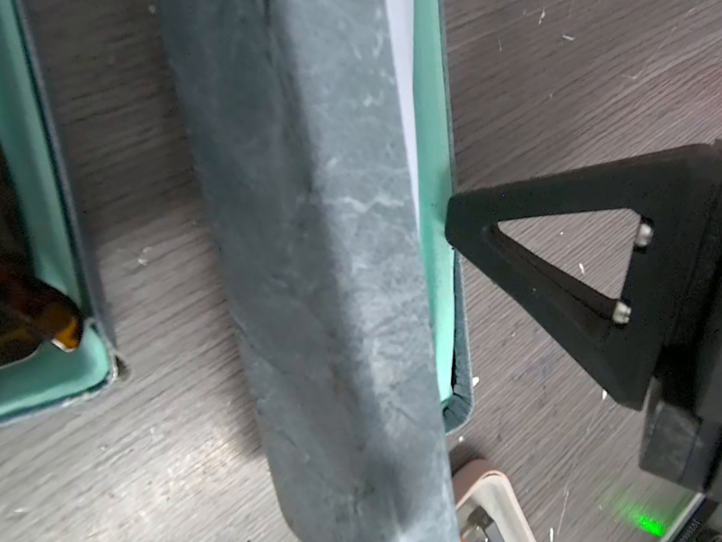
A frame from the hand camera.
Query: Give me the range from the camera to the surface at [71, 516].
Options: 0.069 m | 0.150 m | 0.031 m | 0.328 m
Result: 0.150 m
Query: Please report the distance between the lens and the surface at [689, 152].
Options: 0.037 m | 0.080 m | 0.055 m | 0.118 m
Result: 0.118 m
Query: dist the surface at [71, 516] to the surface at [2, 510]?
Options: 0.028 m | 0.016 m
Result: 0.016 m
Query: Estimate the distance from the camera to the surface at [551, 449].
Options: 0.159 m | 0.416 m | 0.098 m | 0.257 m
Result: 0.257 m
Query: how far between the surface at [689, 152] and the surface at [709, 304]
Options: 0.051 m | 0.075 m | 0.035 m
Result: 0.035 m
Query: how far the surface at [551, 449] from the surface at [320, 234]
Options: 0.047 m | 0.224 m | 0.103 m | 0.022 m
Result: 0.224 m
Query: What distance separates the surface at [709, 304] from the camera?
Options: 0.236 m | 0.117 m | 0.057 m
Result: 0.117 m
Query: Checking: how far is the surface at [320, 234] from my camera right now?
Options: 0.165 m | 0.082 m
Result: 0.082 m
